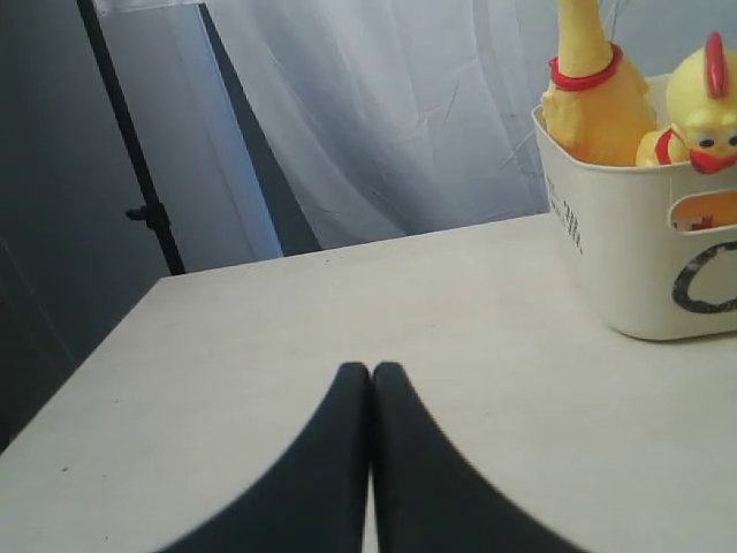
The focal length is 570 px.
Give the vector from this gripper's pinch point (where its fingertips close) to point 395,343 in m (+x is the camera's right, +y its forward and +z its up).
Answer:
(0.024, 0.383, -0.051)

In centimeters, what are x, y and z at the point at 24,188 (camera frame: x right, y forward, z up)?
(-72.7, 121.6, 13.2)

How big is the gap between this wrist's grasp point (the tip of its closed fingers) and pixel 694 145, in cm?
22.8

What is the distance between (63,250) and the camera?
1.276 meters

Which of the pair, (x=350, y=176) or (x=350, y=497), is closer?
(x=350, y=497)

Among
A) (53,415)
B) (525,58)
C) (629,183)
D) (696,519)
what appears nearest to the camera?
(696,519)

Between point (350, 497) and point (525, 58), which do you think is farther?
point (525, 58)

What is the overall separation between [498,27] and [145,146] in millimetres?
728

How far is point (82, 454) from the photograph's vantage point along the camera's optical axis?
18.50 inches

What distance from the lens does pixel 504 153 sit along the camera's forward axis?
2.630 feet

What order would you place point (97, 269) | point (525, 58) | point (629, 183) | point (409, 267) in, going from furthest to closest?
point (97, 269) > point (525, 58) > point (409, 267) > point (629, 183)

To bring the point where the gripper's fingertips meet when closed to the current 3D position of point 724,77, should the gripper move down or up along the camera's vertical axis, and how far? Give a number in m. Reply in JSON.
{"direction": "up", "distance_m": 0.104}

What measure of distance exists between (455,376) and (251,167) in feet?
2.340

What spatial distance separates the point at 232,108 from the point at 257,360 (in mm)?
601

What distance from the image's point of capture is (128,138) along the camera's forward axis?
799 mm

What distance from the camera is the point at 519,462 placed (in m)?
0.355

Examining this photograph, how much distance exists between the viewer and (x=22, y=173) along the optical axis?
1.199m

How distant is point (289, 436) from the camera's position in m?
0.428

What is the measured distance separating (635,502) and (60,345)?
1.430 m

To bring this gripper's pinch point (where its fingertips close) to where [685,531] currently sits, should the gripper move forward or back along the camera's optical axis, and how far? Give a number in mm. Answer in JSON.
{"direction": "forward", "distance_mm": 172}

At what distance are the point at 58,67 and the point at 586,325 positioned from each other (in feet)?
3.479

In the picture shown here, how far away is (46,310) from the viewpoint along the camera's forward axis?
136.8 centimetres

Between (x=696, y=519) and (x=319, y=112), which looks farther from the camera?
(x=319, y=112)

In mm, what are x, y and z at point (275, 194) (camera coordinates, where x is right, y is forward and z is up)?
(-170, 1059, 105)

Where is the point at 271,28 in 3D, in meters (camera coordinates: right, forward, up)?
(-0.138, 0.821, 0.320)

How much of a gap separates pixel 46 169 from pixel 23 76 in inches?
7.43

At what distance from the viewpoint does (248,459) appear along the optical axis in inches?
16.41
